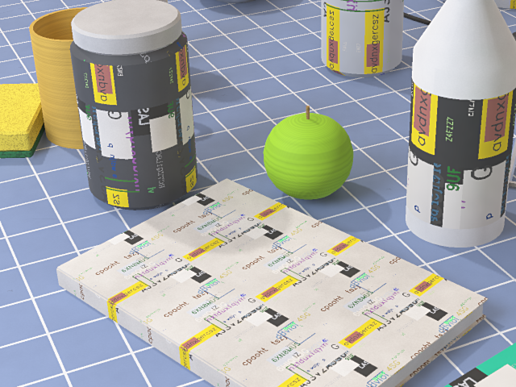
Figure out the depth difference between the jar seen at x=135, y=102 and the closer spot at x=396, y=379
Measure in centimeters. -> 13.1 cm
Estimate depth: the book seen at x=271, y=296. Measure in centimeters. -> 62.9 cm
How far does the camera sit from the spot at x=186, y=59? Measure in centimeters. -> 72.1 cm
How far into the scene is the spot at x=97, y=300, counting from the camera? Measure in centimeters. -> 64.0 cm
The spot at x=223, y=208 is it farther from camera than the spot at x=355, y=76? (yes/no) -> no
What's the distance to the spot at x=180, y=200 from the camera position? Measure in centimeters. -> 76.2 cm
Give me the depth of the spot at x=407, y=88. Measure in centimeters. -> 92.2 cm
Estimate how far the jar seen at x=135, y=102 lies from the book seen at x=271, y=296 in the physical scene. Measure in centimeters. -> 17.4 cm
